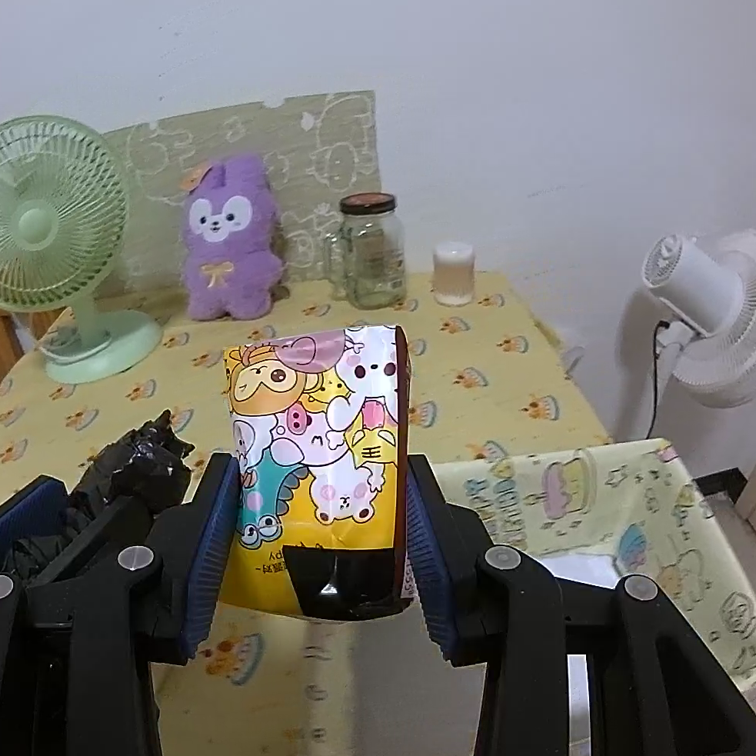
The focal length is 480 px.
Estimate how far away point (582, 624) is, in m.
0.062
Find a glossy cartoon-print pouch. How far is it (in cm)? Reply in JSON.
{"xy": [319, 547], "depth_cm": 10.1}
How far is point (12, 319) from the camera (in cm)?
75.8
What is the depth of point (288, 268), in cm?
70.9
